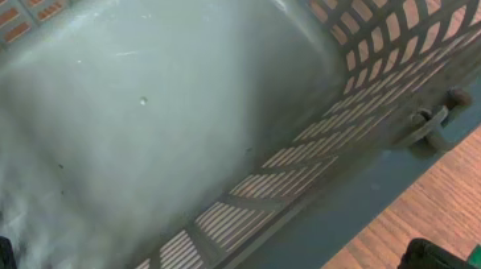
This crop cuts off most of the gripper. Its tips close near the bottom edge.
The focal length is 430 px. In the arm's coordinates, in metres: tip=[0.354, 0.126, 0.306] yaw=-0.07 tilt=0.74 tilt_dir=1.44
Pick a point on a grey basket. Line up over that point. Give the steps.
Grey basket: pixel (272, 9)
Spot straight below the gripper: (182, 243)
Error right in the image ≈ 0.084 m
Error up in the image ≈ 0.223 m
Image right, in the arm's axes = (cos(yaw), sin(yaw)) = (cos(-0.07), sin(-0.07)) = (0.998, -0.070)
Image up, in the arm's axes = (-sin(yaw), cos(yaw)) = (0.070, 0.998)
Move = error right × image right + error up × image up = 0.084 × (0.998, -0.070) + 0.223 × (0.070, 0.998) = (0.099, 0.217) m
New position = tip + move = (0.354, 0.126) + (0.099, 0.217) = (0.453, 0.343) m
Distance to move = √(0.099² + 0.217²) = 0.239 m
Already lined up (within 0.02 m)? 0.239 ≥ 0.02, so no
